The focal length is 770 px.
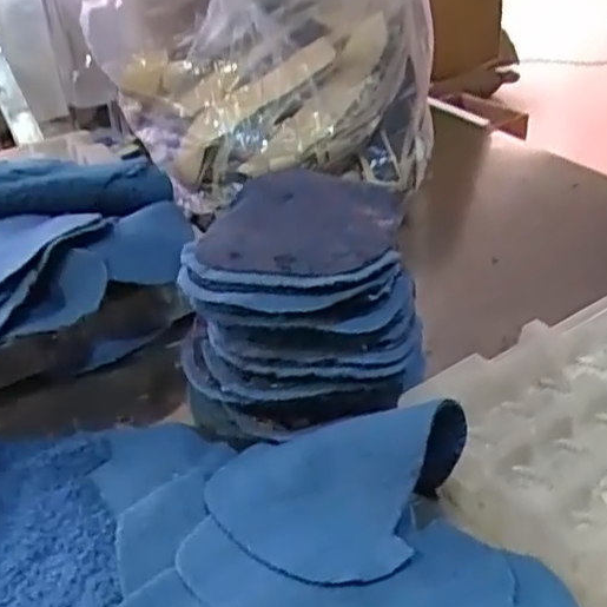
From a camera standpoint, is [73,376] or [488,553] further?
[73,376]

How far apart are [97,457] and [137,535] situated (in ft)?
0.23

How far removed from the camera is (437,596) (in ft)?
1.15

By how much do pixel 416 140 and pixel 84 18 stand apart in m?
0.33

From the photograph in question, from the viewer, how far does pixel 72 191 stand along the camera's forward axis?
0.63m

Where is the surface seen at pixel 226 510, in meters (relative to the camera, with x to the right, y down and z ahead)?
(-0.041, 0.111, 0.409)

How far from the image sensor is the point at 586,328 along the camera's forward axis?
514 millimetres

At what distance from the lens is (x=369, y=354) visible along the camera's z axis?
1.416 feet

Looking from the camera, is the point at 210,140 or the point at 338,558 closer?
the point at 338,558

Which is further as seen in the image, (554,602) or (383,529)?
(383,529)

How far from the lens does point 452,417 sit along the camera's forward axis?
0.40 meters

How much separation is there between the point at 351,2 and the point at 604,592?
567 mm

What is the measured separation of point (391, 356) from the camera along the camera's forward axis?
439 mm

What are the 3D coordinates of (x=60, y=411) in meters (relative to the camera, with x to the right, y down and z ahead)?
(-0.168, 0.075, 0.528)

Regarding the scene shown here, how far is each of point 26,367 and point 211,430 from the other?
14.6 centimetres

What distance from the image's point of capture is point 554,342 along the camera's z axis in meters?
0.50

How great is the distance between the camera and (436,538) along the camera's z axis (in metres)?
0.39

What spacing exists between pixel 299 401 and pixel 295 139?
27.1 cm

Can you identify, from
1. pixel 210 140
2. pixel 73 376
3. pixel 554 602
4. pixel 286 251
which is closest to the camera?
pixel 554 602

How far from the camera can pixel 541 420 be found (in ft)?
1.47

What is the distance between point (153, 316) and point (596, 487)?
1.047 ft

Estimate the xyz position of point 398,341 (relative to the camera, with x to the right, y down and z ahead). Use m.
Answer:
(0.055, 0.022, 0.443)

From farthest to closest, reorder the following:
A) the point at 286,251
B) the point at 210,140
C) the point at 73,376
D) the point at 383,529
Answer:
the point at 210,140 → the point at 73,376 → the point at 286,251 → the point at 383,529
